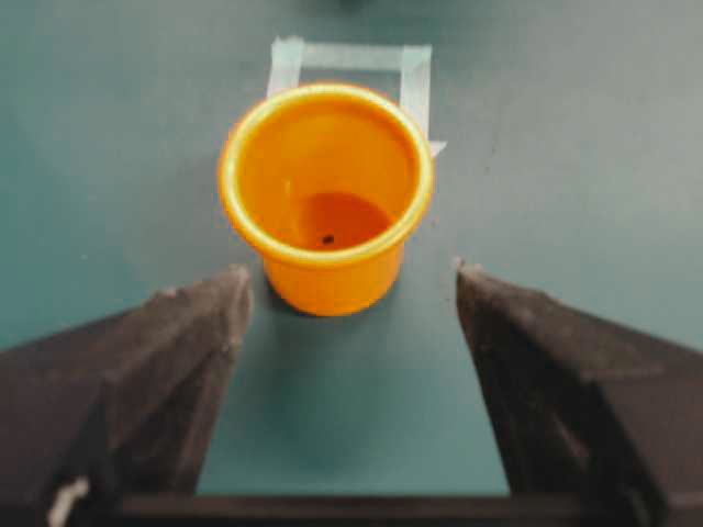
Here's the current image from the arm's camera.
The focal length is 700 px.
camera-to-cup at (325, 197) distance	25.0 centimeters.
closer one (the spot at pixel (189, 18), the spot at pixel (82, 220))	The spot at pixel (82, 220).
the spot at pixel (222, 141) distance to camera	27.0 centimeters.
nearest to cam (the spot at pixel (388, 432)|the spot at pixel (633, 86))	The spot at pixel (388, 432).
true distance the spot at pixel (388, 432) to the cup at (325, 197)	8.5 centimeters.
